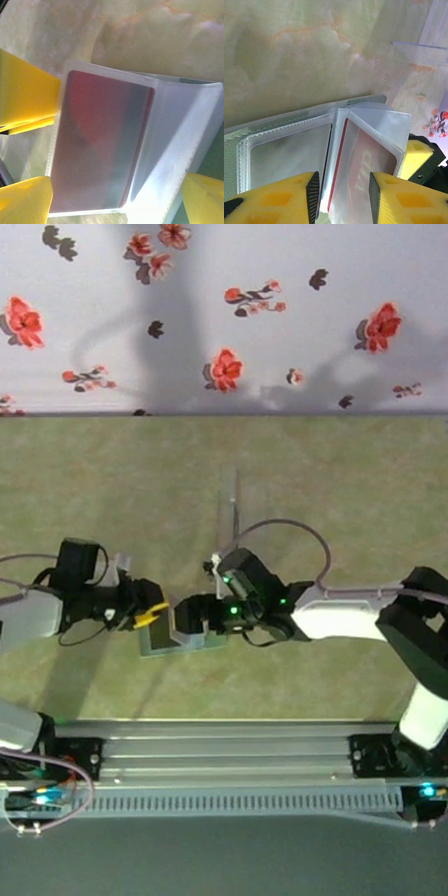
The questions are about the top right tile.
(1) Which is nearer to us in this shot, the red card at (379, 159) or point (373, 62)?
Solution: The red card at (379, 159)
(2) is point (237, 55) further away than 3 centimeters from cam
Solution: Yes
